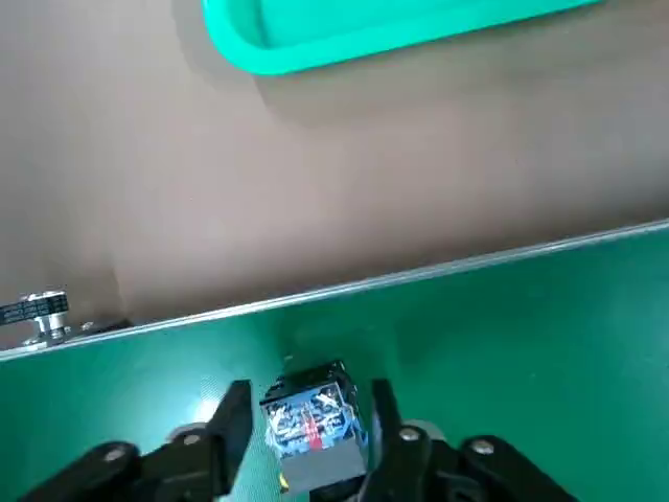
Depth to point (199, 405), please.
It's about 0.191 meters away.
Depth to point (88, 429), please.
It's about 0.196 meters away.
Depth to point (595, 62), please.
It's about 0.237 meters away.
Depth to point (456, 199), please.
It's about 0.246 meters away.
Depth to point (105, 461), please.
It's about 0.097 meters away.
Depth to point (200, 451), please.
It's about 0.101 meters away.
